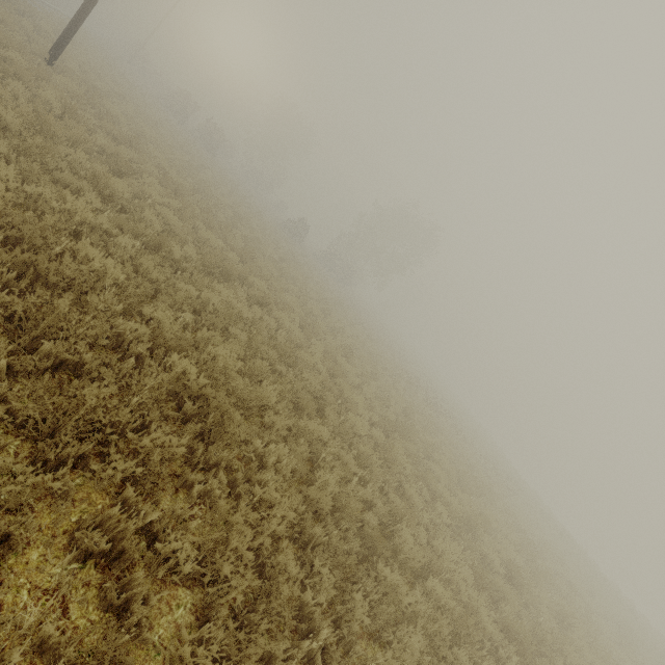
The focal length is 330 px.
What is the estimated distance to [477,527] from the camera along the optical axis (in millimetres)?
9438

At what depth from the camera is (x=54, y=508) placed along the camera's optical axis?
2723 millimetres

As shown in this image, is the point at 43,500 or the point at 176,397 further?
the point at 176,397

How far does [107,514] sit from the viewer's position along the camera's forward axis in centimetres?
272

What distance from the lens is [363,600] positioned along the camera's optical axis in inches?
170

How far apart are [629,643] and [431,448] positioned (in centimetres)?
1004

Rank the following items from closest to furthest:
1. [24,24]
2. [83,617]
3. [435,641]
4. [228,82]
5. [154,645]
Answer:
[83,617], [154,645], [435,641], [24,24], [228,82]

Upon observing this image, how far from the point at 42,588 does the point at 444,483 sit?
1036cm

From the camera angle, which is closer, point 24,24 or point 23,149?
point 23,149

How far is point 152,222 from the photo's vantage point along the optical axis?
784cm

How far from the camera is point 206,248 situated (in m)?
10.2

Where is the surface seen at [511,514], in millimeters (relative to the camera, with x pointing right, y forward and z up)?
(8132, 15086, -8274)

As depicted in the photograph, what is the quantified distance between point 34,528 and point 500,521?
566 inches

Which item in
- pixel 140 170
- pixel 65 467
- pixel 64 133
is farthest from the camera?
pixel 140 170

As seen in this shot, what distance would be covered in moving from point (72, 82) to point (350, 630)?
656 inches

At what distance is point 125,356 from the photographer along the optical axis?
4.42m

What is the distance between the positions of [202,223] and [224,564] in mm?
10917

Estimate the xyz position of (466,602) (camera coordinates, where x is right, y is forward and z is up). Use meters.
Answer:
(2.56, 6.37, -5.17)

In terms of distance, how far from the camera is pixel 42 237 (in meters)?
4.52

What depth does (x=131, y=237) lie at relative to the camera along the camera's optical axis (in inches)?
277

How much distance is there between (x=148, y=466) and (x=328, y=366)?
282 inches

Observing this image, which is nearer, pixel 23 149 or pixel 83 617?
pixel 83 617

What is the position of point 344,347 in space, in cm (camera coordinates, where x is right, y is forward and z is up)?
(51, 1420, -64)
